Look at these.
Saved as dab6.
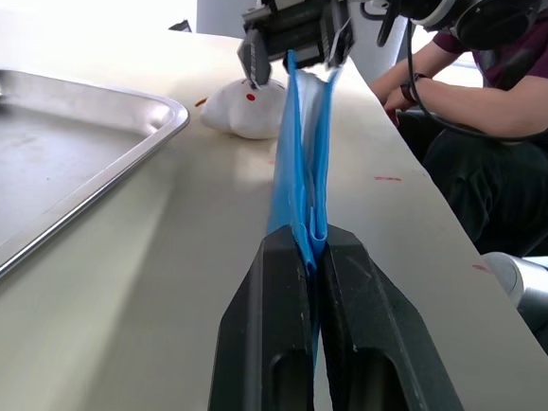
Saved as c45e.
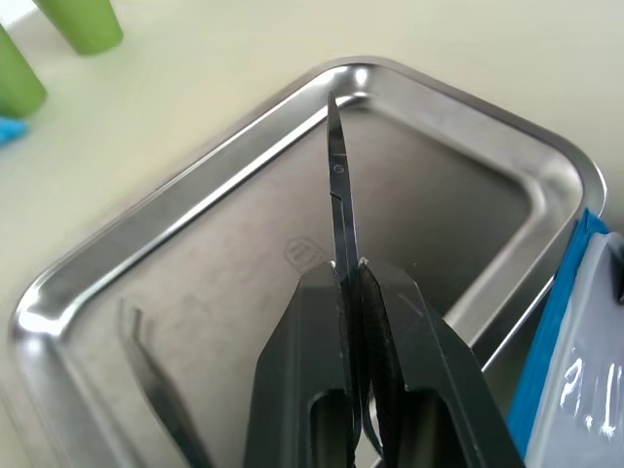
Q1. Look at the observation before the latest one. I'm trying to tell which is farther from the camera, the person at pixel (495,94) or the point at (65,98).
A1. the person at pixel (495,94)

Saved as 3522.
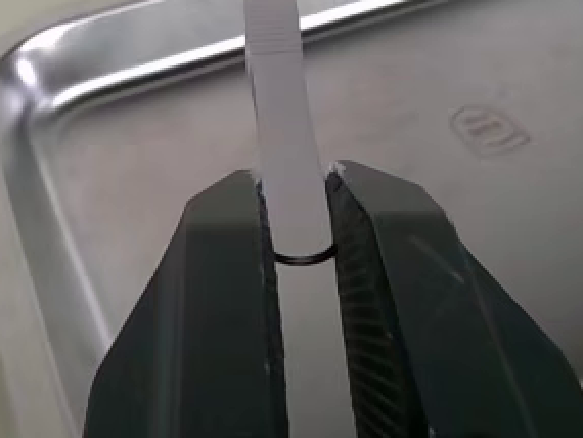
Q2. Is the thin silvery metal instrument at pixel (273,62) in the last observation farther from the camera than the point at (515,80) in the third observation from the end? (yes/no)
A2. no

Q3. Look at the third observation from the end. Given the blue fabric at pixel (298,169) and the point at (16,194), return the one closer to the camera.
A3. the blue fabric at pixel (298,169)

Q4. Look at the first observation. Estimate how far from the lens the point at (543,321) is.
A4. about 35.4cm

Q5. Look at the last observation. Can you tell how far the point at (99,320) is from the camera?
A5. about 20.1cm

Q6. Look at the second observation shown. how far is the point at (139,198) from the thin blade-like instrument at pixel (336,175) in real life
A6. about 19.0cm

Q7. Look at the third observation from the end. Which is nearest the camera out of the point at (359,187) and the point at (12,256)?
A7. the point at (12,256)

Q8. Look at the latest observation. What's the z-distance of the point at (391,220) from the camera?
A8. about 8.1cm

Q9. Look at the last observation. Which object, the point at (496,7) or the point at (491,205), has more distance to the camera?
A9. the point at (496,7)

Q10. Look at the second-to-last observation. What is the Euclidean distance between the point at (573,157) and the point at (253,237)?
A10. about 19.3cm

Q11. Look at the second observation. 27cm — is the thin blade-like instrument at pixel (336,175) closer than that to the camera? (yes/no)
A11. yes

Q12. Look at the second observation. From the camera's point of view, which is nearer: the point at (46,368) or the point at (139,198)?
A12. the point at (46,368)

